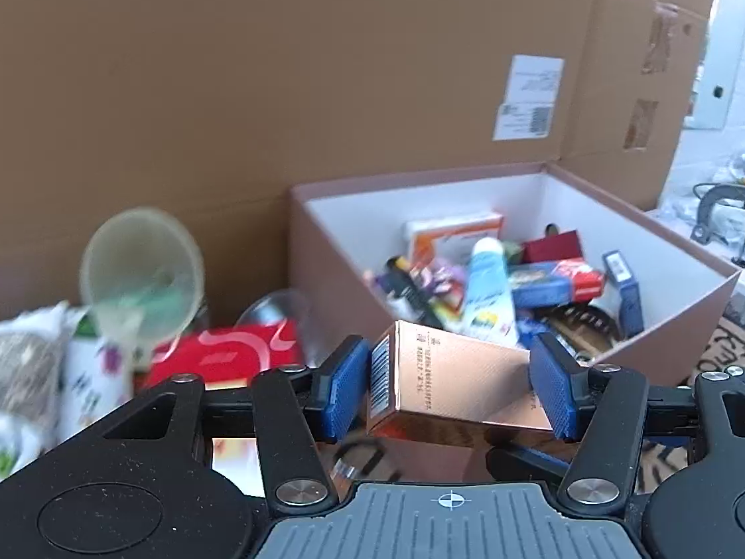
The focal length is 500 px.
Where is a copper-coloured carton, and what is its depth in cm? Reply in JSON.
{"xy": [454, 386], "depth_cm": 13.6}
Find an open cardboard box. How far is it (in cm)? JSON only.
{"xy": [667, 329], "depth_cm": 30.3}
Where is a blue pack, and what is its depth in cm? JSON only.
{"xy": [554, 286], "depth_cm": 41.6}
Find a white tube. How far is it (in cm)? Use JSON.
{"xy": [487, 289], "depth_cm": 39.6}
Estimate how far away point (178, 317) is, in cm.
29.5
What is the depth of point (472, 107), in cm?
46.8
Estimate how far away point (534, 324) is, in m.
0.40
